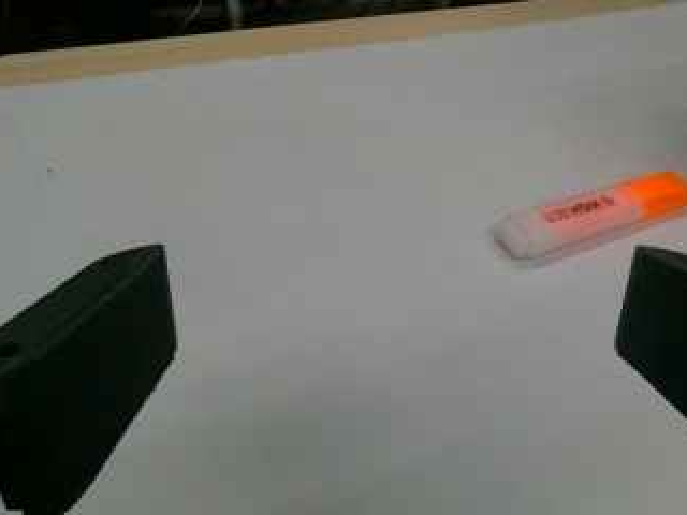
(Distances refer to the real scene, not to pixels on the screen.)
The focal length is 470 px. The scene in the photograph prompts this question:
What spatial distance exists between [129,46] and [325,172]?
0.830 ft

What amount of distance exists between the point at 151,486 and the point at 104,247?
0.381 ft

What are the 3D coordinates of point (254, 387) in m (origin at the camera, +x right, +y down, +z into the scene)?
(-0.034, 0.050, 0.180)

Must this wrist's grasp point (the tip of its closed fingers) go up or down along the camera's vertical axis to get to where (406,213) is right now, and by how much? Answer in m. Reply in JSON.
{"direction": "up", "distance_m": 0.031}

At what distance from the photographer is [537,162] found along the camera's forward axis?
27.9 cm

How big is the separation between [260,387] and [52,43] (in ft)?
5.79

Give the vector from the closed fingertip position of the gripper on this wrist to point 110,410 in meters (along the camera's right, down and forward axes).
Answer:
(-0.050, 0.016, -0.041)

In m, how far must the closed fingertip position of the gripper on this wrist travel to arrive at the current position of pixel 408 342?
0.09

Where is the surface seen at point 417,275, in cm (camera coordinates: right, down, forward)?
(3.5, 0.9, 21.9)

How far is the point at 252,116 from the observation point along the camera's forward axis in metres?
0.30

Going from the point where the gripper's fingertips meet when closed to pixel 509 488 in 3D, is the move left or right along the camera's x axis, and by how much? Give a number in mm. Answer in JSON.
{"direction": "right", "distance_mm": 43}

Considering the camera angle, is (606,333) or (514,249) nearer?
(606,333)

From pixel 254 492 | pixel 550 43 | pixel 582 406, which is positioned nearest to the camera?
pixel 254 492

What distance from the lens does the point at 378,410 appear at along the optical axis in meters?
0.17

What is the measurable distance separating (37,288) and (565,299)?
0.775 ft

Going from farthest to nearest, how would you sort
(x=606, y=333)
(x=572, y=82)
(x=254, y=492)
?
(x=572, y=82), (x=606, y=333), (x=254, y=492)

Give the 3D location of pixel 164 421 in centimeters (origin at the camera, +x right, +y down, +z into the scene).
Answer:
(-6.5, 5.9, 17.1)

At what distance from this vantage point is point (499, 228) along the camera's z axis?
0.758 feet

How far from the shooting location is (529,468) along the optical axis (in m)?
0.16

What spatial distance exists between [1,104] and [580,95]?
392 millimetres

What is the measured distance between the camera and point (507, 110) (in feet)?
1.04

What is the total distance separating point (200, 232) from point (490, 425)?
0.16 meters

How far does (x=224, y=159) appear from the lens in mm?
272

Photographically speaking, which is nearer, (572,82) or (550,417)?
(550,417)

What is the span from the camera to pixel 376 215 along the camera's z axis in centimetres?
24.4

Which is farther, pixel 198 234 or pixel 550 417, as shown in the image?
pixel 198 234

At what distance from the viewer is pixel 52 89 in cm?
31.5
